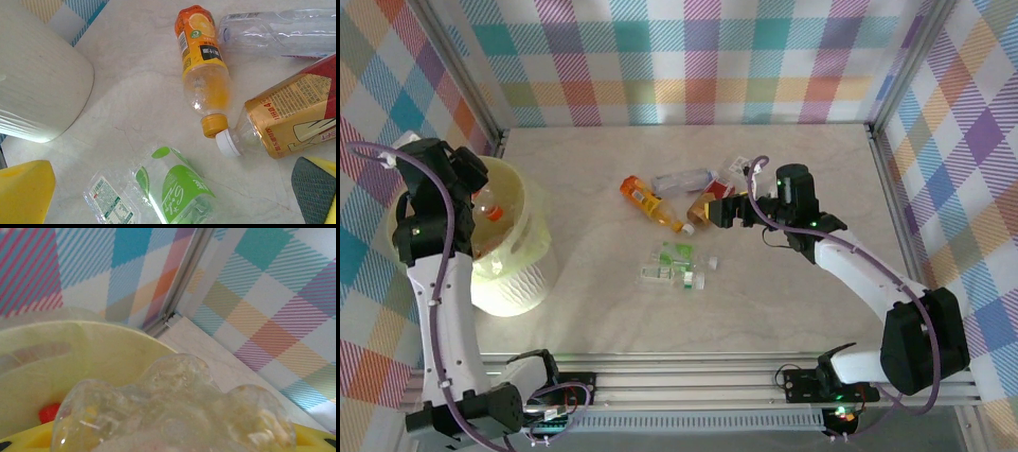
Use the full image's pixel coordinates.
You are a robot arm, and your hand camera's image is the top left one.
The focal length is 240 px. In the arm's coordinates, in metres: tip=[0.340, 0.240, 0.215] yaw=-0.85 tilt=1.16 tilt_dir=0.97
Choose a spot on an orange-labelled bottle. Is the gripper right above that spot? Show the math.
Orange-labelled bottle: pixel (202, 67)
Going straight down, the gripper lands at: (275, 223)
Error right in the picture: about -0.035 m
Error up in the picture: about 0.166 m
Picture right, in the arm's axes = (cos(yaw), sin(yaw)) = (cos(-0.85), sin(-0.85)) = (0.660, -0.751)
Picture up, in the arm's axes = (-sin(yaw), cos(yaw)) = (0.751, 0.660)
Move = error right * picture right + error up * picture up = -0.035 * (0.660, -0.751) + 0.166 * (0.751, 0.660) = (0.102, 0.136) m
New position = tip + move = (0.340, 0.240) + (0.102, 0.136) = (0.442, 0.376) m
Distance to move = sqrt(0.102^2 + 0.136^2) = 0.170 m
Lined up (within 0.02 m)? 0.170 >= 0.02, so no
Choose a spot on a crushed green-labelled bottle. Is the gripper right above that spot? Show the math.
Crushed green-labelled bottle: pixel (181, 190)
Going straight down, the gripper lands at: (275, 223)
Error right in the picture: about -0.073 m
Error up in the picture: about 0.029 m
Picture right, in the arm's axes = (cos(yaw), sin(yaw)) = (cos(-0.85), sin(-0.85)) = (0.660, -0.751)
Picture up, in the arm's axes = (-sin(yaw), cos(yaw)) = (0.751, 0.660)
Move = error right * picture right + error up * picture up = -0.073 * (0.660, -0.751) + 0.029 * (0.751, 0.660) = (-0.026, 0.074) m
New position = tip + move = (0.340, 0.240) + (-0.026, 0.074) = (0.314, 0.314) m
Distance to move = sqrt((-0.026)^2 + 0.074^2) = 0.078 m
Lined up (within 0.02 m)? 0.078 >= 0.02, so no
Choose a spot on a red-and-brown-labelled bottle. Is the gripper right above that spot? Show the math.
Red-and-brown-labelled bottle: pixel (307, 110)
Going straight down, the gripper lands at: (275, 223)
Error right in the picture: about 0.059 m
Error up in the picture: about 0.077 m
Picture right, in the arm's axes = (cos(yaw), sin(yaw)) = (cos(-0.85), sin(-0.85)) = (0.660, -0.751)
Picture up, in the arm's axes = (-sin(yaw), cos(yaw)) = (0.751, 0.660)
Move = error right * picture right + error up * picture up = 0.059 * (0.660, -0.751) + 0.077 * (0.751, 0.660) = (0.097, 0.007) m
New position = tip + move = (0.340, 0.240) + (0.097, 0.007) = (0.437, 0.247) m
Distance to move = sqrt(0.097^2 + 0.007^2) = 0.097 m
Lined up (within 0.02 m)? 0.097 >= 0.02, so no
